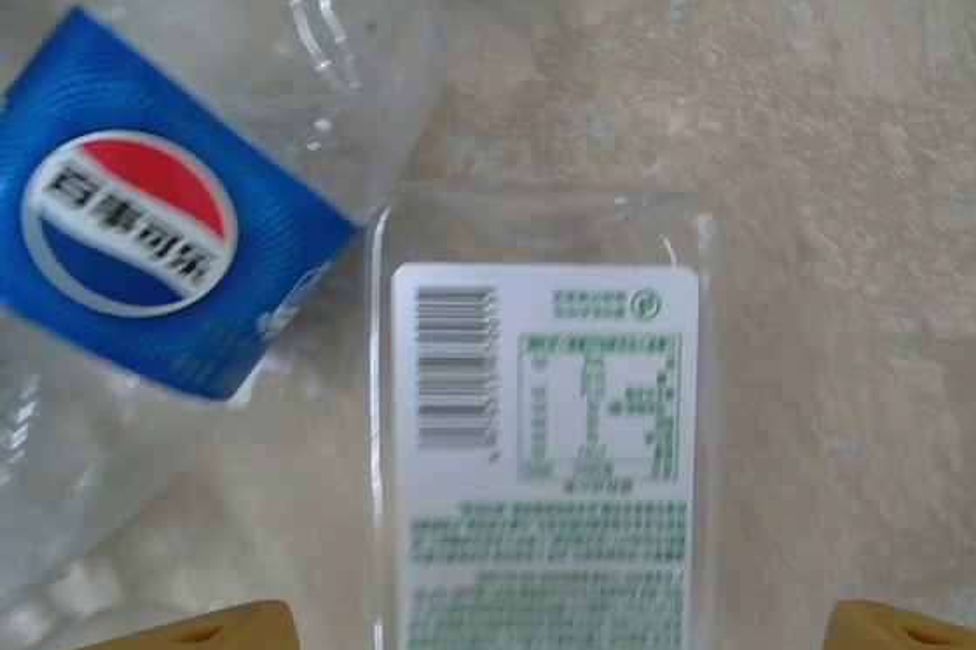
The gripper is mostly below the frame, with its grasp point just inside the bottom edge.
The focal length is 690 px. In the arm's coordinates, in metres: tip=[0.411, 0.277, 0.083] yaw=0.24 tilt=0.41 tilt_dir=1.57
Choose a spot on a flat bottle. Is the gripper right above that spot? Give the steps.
Flat bottle: at (542, 528)
Going straight down, the gripper lands at: (544, 565)
Error right in the picture ~ -0.001 m
Error up in the picture ~ 0.006 m
Picture right, in the arm's axes = (cos(yaw), sin(yaw)) = (cos(0.24), sin(0.24)) = (0.971, 0.238)
Picture up, in the arm's axes = (-sin(yaw), cos(yaw)) = (-0.238, 0.971)
Move = error right * picture right + error up * picture up = -0.001 * (0.971, 0.238) + 0.006 * (-0.238, 0.971) = (-0.002, 0.006) m
Target = tip + move = (0.411, 0.277) + (-0.002, 0.006) = (0.409, 0.283) m
Distance to move = sqrt((-0.002)**2 + 0.006**2) = 0.006 m
Lined up (within 0.02 m)? 0.006 < 0.02, so yes
